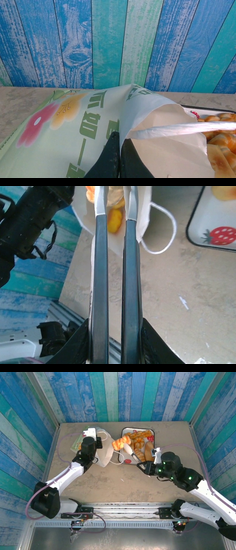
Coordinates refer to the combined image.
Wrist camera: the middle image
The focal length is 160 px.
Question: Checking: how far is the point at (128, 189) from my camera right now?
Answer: approx. 12.7 centimetres

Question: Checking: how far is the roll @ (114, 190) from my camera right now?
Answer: approx. 14.7 centimetres

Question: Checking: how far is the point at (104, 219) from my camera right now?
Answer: approx. 10.1 centimetres

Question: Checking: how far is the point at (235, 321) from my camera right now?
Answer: approx. 27.8 centimetres

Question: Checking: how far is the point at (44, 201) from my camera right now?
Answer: approx. 25.9 centimetres

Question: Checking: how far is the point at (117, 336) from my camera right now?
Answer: approx. 7.6 centimetres

